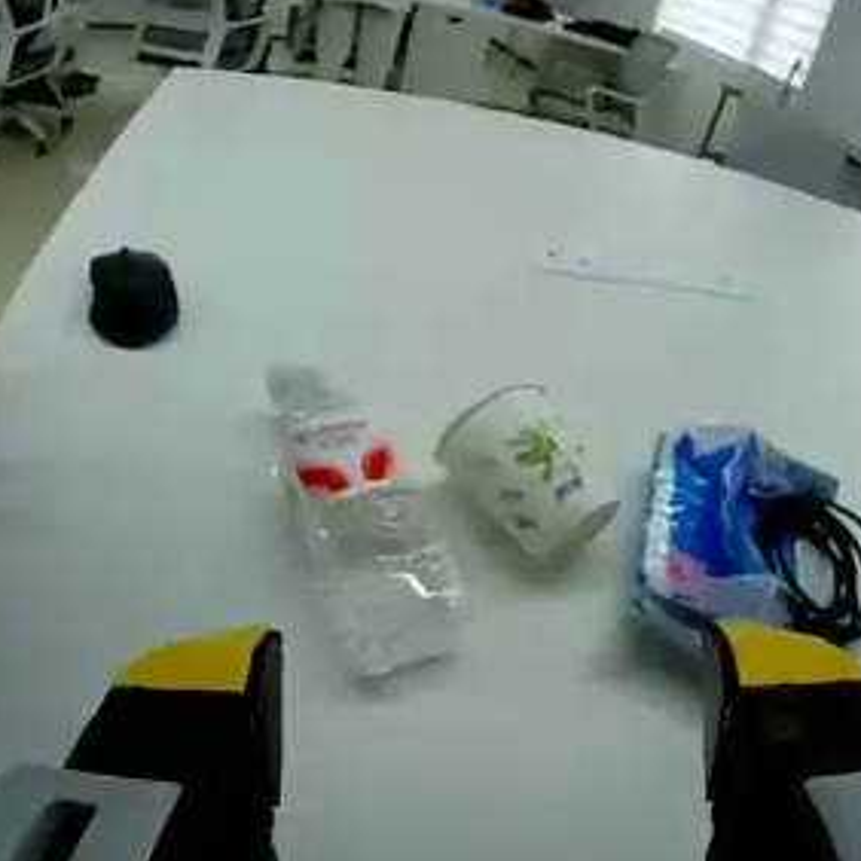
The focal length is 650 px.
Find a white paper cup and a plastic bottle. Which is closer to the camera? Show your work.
White paper cup: at (514, 453), depth ≈ 31.7 cm
Plastic bottle: at (386, 575), depth ≈ 28.6 cm
Compare the depths: 28.6 < 31.7
Answer: plastic bottle
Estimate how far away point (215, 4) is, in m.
2.157
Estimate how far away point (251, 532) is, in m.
0.297
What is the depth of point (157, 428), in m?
0.330
